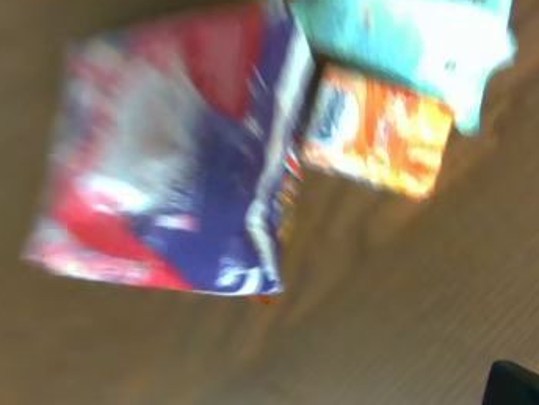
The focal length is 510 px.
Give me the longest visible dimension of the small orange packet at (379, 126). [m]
0.081
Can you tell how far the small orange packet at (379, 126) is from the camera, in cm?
30.0
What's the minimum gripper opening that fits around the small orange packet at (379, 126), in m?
0.057
